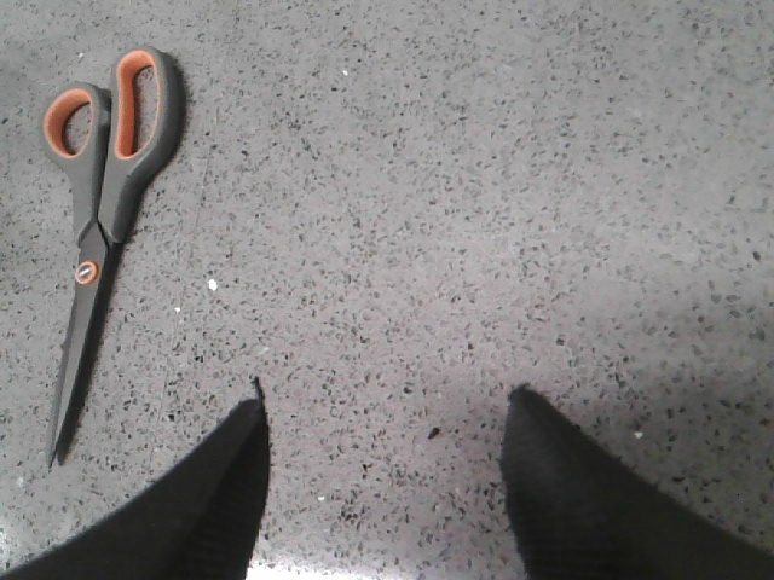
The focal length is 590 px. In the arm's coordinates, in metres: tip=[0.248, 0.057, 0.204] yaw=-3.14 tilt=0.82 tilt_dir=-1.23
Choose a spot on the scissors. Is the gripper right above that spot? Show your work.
Scissors: pixel (111, 172)
Spot straight below the gripper: (488, 472)
Gap right in the picture ~ -0.160 m
Gap up in the picture ~ 0.141 m
Picture right, in the arm's axes = (cos(yaw), sin(yaw)) = (cos(-3.14), sin(-3.14)) = (-1.000, -0.002)
Picture up, in the arm's axes = (-sin(yaw), cos(yaw)) = (0.002, -1.000)
Move = gap right * picture right + gap up * picture up = -0.160 * (-1.000, -0.002) + 0.141 * (0.002, -1.000) = (0.160, -0.141) m
Goal = tip + move = (0.248, 0.057) + (0.160, -0.141) = (0.408, -0.084) m
Length of the move = sqrt(0.160**2 + (-0.141)**2) = 0.213 m
Lined up (within 0.02 m)? 0.213 >= 0.02, so no
